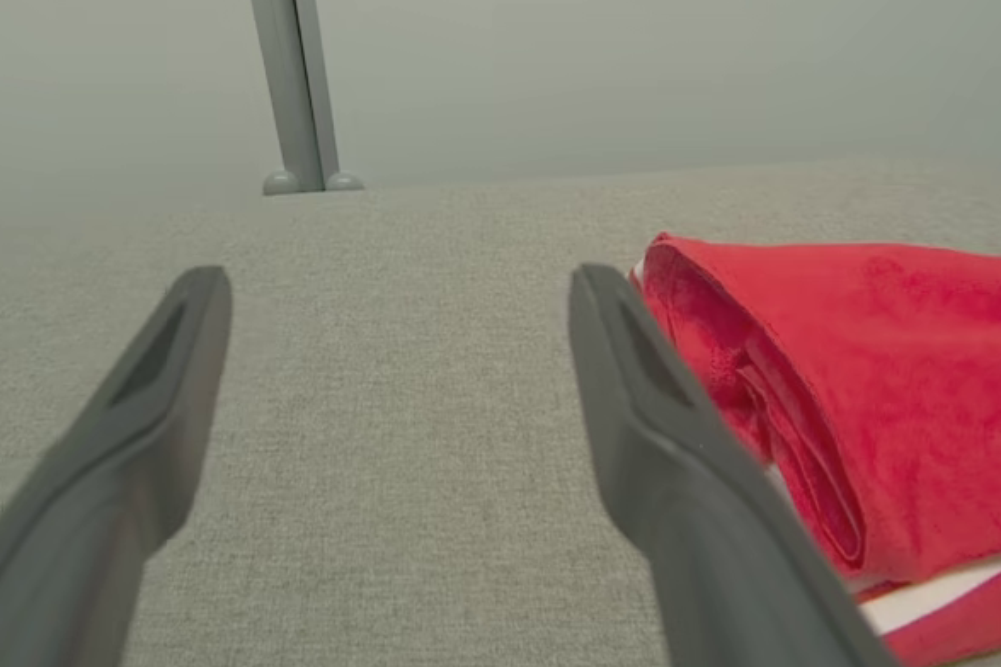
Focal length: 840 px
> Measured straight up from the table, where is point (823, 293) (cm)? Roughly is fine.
It's 4 cm up.
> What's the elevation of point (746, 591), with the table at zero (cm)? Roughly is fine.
It's 17 cm up.
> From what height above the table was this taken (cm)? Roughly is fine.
The camera is at 23 cm.
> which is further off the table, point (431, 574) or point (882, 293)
Point (882, 293) is higher.
